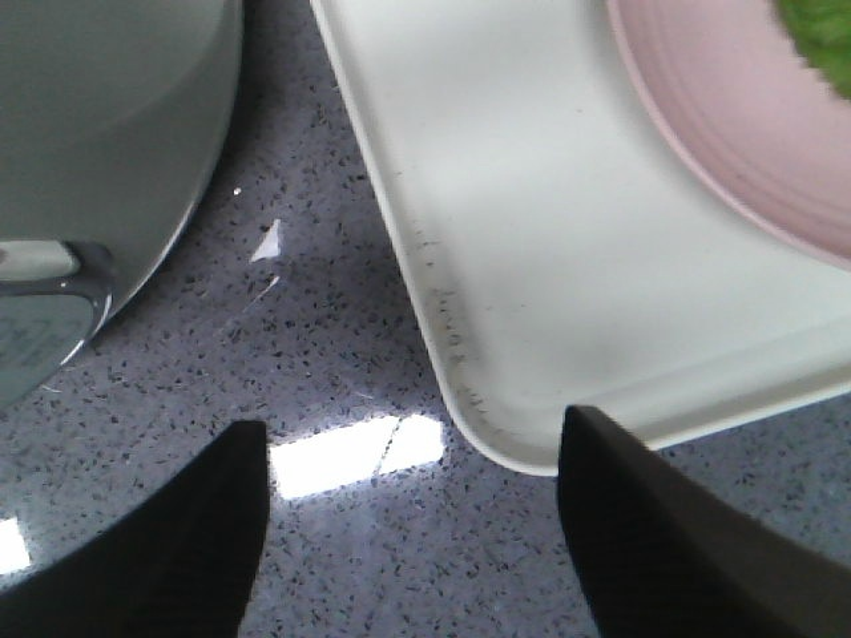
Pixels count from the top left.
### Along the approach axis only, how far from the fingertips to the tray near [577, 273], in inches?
4.1 inches

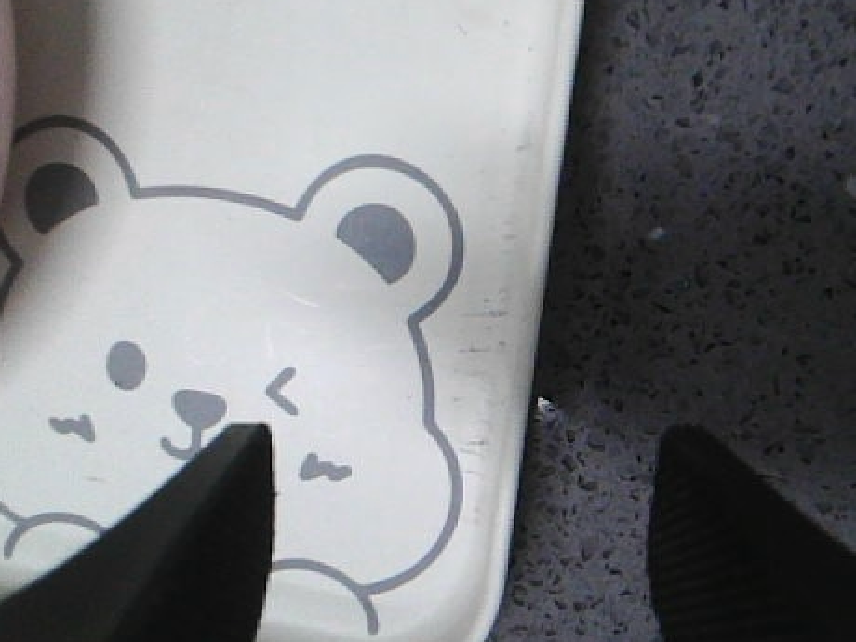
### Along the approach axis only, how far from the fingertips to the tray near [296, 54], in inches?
3.3 inches

